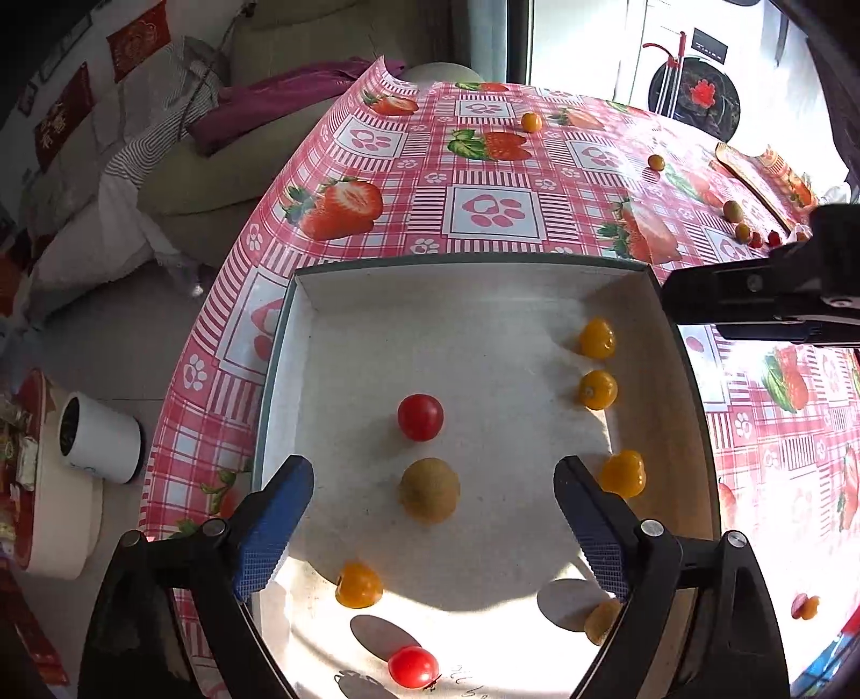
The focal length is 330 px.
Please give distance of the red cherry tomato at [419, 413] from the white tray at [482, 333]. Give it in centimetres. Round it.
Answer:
6 cm
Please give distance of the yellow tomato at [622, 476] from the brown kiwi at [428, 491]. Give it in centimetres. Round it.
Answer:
9 cm
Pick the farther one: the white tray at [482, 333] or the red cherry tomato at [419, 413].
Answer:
The white tray
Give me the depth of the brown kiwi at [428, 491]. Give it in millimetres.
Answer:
124 mm
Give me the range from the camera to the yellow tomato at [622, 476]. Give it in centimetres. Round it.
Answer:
12 cm
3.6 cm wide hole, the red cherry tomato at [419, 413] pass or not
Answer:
Yes
